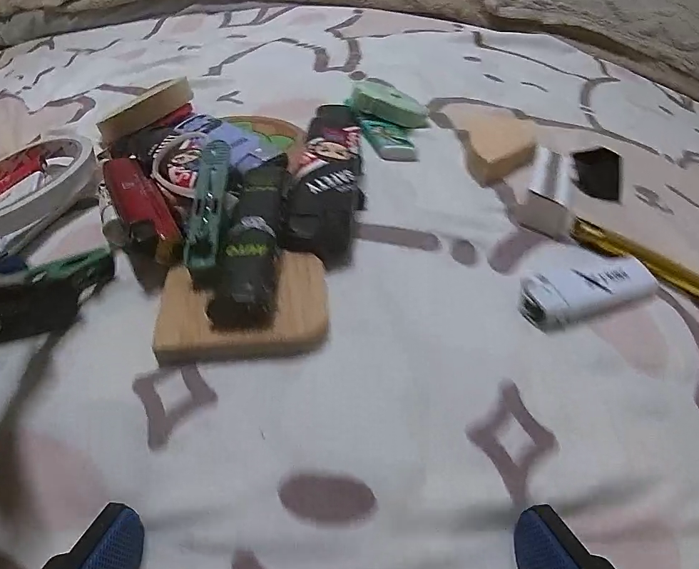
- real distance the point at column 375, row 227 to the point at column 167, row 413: 110 millimeters
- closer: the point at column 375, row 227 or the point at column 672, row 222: the point at column 375, row 227
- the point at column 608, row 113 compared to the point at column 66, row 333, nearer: the point at column 66, row 333
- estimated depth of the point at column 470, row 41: 457 millimeters
